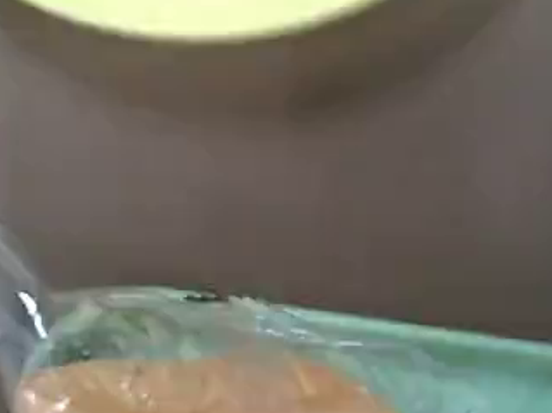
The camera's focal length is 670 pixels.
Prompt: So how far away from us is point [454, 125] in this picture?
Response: 7.2 in

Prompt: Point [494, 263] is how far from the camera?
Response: 7.2 in

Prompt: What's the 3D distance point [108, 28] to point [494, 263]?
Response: 4.6 in

